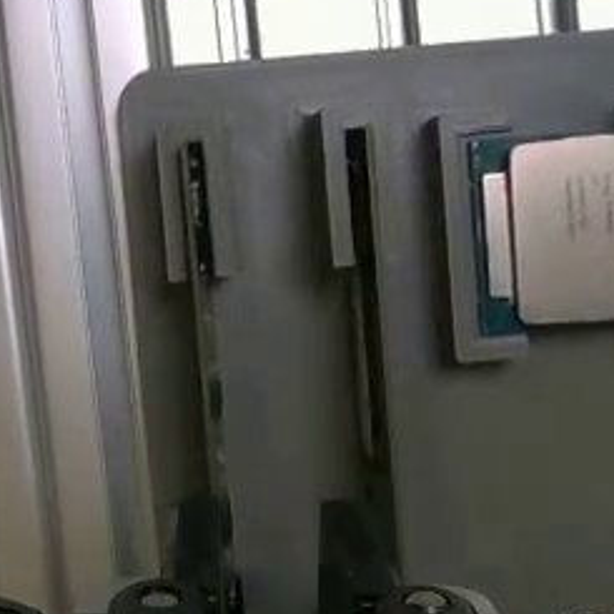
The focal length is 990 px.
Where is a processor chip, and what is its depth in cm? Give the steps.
Pixel: (597, 219)
Endpoints: (586, 137), (600, 320)
Apparent size = √((600 - 586)² + (320 - 137)²) = 184 px
Real size ≈ 4.2 cm
Distance from the camera = focal length · real size / apparent size = 990 · 4.2 / 184 = 22.6 cm
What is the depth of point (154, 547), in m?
0.246
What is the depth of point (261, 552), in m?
0.241
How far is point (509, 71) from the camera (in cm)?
23.5
